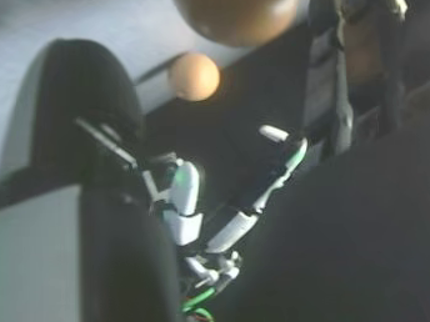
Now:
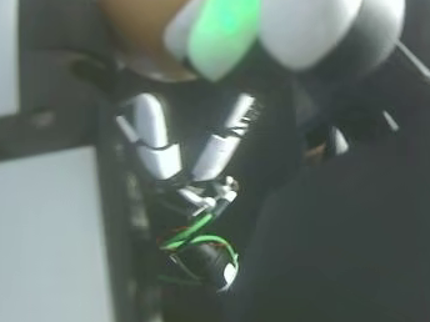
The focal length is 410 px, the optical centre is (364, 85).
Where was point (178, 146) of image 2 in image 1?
[202, 216]
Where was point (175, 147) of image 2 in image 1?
[199, 217]
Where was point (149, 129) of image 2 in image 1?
[184, 196]
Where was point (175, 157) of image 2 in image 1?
[197, 226]
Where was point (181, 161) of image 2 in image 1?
[200, 230]
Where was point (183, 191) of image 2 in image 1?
[190, 259]
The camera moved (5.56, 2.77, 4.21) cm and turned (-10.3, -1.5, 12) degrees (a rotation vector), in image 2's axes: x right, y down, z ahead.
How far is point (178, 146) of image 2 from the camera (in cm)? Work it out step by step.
In image 1: (202, 216)
Lens distortion: small
Without the rotation = (202, 216) rotated by (10.3, 1.5, -12) degrees = (243, 166)
Shift in x = 243 - 178 = 65 px
Pixels from centre = 243 - 364 = -121 px
Depth = (focal length · move right - pixels from centre · move ahead) / shift = (410 · 5.56 - (-121) · 4.21) / 65 = (2279.6 - (-509.41)) / 65 = 2789.01 / 65 = 42.9 cm
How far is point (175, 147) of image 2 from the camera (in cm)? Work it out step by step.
In image 1: (199, 217)
Lens distortion: small
Without the rotation = (199, 217) rotated by (10.3, 1.5, -12) degrees = (240, 167)
Shift in x = 240 - 175 = 65 px
Pixels from centre = 240 - 364 = -124 px
Depth = (focal length · move right - pixels from centre · move ahead) / shift = (410 · 5.56 - (-124) · 4.21) / 65 = (2279.6 - (-522.04)) / 65 = 2801.64 / 65 = 43.1 cm
